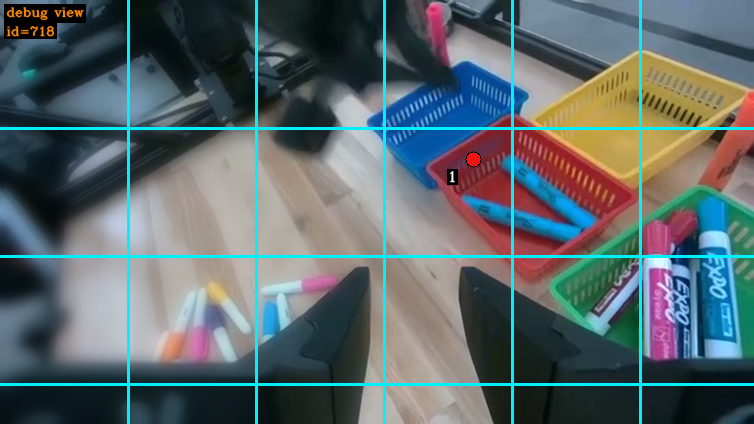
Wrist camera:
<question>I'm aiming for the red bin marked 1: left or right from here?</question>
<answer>Right.</answer>
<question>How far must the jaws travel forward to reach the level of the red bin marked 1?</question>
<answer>12.0 inches.</answer>
